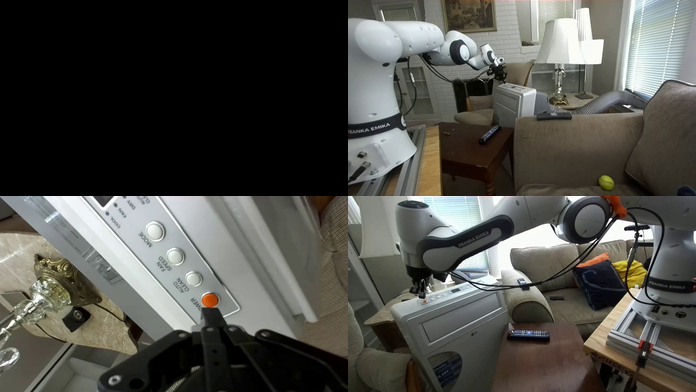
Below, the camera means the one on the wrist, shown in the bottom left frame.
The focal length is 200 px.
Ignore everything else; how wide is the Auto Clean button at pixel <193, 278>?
The true width of the Auto Clean button at pixel <193, 278> is 1.5 cm.

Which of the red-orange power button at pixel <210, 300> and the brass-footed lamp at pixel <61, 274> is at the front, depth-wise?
Between the brass-footed lamp at pixel <61, 274> and the red-orange power button at pixel <210, 300>, the nearer to the camera turns out to be the red-orange power button.

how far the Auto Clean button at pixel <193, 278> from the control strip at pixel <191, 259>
The actual distance between the Auto Clean button at pixel <193, 278> and the control strip at pixel <191, 259> is close to 1.8 cm.

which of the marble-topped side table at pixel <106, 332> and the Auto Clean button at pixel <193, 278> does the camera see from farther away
In terms of distance to the camera, between the marble-topped side table at pixel <106, 332> and the Auto Clean button at pixel <193, 278> the larger belongs to the marble-topped side table.

